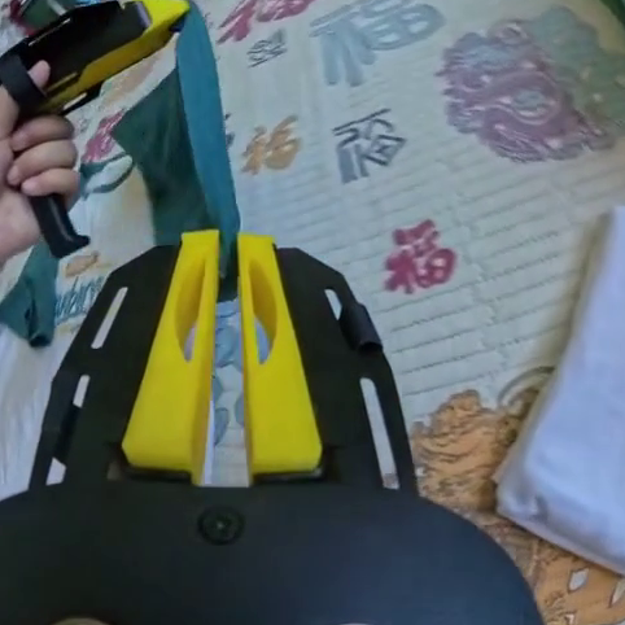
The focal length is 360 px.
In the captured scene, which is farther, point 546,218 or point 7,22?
point 7,22

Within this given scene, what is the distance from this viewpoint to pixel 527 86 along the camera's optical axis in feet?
0.847

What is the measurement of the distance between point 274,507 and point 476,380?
202 mm

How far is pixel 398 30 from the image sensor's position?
13.37 inches

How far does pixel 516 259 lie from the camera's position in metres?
0.232

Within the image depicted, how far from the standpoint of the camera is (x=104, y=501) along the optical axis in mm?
48

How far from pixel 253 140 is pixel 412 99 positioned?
0.598 ft

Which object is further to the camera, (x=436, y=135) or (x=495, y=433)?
(x=436, y=135)

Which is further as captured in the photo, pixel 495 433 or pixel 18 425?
pixel 18 425

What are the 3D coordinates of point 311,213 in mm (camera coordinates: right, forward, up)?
(1, 316, 87)

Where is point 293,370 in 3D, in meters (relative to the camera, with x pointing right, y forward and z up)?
(-0.004, 0.079, -0.012)

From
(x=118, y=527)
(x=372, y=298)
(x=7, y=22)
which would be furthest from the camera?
(x=7, y=22)

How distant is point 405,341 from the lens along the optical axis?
25.0cm

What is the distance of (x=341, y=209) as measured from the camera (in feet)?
0.994

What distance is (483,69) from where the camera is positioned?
28.1 centimetres

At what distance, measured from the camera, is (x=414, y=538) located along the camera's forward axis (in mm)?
53

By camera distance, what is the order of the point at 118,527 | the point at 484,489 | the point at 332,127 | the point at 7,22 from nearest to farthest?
1. the point at 118,527
2. the point at 484,489
3. the point at 332,127
4. the point at 7,22

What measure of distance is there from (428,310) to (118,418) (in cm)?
22.0

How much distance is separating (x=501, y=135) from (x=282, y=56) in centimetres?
32.1

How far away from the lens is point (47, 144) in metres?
0.160

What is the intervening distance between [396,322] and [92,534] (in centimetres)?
23.3

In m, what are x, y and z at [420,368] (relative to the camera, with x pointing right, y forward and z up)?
(0.072, 0.241, -0.038)

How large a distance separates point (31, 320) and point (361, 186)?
535 millimetres
